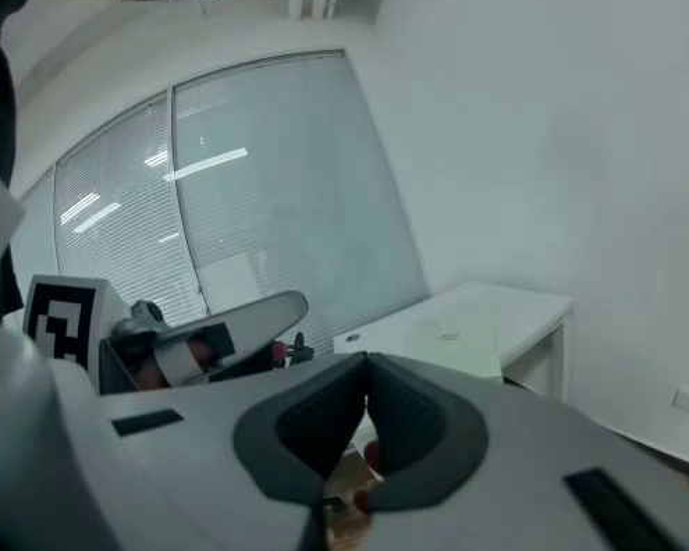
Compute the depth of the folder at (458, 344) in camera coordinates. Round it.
53 centimeters

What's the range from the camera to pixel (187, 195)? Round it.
90 centimeters

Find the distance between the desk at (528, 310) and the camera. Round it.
57 centimeters

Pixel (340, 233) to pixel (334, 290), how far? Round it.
29 centimeters

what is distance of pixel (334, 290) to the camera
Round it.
106 centimeters

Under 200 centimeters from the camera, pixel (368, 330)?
yes

